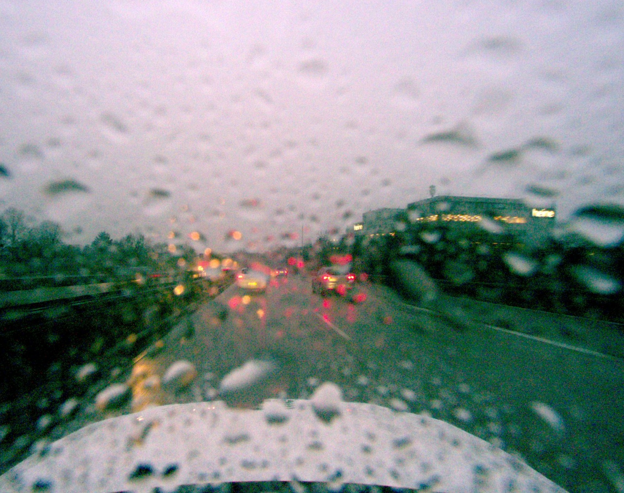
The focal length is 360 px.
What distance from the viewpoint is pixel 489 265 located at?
22.1m

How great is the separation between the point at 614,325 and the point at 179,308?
1203 cm

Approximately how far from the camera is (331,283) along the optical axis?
18.1 metres

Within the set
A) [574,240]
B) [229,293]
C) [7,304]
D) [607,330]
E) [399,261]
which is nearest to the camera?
[7,304]

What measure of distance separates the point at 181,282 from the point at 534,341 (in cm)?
1398

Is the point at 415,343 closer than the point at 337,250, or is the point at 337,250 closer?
the point at 415,343

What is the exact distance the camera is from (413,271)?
30.2 metres

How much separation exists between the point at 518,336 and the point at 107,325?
924 cm

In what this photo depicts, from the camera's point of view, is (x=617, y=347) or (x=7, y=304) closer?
(x=7, y=304)

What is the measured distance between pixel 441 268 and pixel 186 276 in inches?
679

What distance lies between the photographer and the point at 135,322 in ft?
29.3

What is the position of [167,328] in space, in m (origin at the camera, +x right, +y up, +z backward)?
(-3.60, -2.01, -8.37)

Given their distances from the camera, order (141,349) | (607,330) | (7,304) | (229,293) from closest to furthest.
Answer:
(7,304), (141,349), (607,330), (229,293)

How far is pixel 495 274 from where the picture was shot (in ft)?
73.7

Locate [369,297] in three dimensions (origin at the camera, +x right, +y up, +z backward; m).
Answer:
(2.72, -2.48, -18.01)

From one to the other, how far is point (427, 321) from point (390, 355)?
4.14 meters

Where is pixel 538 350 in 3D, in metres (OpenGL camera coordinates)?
(3.92, -1.82, -6.88)

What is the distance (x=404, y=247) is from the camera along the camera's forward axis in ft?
103

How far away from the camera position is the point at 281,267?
158ft

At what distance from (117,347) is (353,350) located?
4.34 metres

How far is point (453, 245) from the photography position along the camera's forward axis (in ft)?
95.8

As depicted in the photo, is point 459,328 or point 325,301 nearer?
point 459,328

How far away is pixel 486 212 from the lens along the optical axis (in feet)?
88.8
